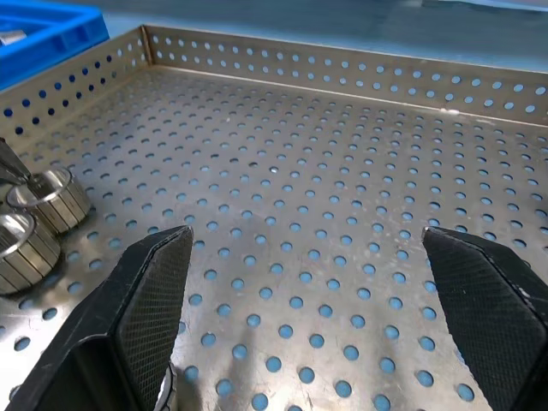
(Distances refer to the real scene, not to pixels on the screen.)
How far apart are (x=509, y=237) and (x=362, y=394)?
0.412 feet

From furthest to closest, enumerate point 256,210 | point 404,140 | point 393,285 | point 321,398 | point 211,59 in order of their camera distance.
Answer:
point 211,59, point 404,140, point 256,210, point 393,285, point 321,398

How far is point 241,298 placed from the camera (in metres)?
0.16

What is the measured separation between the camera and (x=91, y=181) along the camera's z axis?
0.735ft

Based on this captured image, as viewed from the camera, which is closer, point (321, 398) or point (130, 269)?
point (130, 269)

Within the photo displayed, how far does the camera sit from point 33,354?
14.5 cm

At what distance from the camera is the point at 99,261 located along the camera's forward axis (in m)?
0.18

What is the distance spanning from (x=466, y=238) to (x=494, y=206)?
0.15 meters

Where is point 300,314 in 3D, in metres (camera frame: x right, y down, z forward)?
(0.014, 0.048, 0.156)

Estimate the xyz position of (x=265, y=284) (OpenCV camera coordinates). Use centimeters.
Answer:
(-0.3, 3.7, 16.8)

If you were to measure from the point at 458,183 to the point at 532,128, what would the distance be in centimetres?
10.6

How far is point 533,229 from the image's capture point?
0.19 metres

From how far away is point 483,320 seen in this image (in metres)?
0.07

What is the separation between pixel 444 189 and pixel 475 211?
2.2 cm

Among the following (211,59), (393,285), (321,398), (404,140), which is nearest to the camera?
(321,398)

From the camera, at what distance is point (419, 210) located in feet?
0.67

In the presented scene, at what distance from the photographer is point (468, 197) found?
0.21 meters

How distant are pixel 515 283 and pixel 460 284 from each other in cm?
1.8

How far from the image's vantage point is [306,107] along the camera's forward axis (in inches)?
11.48

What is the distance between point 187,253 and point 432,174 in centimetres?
19.2

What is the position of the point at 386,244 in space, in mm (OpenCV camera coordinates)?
(63, 19, 186)

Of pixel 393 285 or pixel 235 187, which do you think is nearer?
pixel 393 285

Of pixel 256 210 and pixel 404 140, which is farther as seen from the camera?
pixel 404 140
